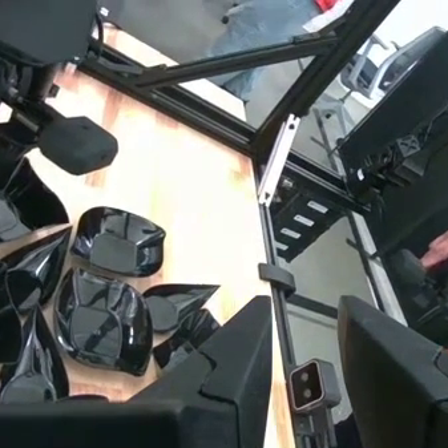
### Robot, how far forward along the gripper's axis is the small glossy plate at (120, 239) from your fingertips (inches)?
The small glossy plate at (120, 239): 12.1 in.

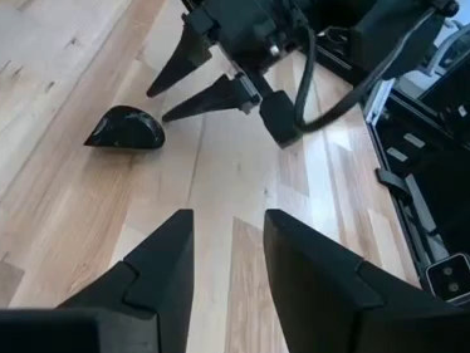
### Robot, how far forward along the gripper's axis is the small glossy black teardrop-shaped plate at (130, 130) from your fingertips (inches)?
The small glossy black teardrop-shaped plate at (130, 130): 8.2 in.

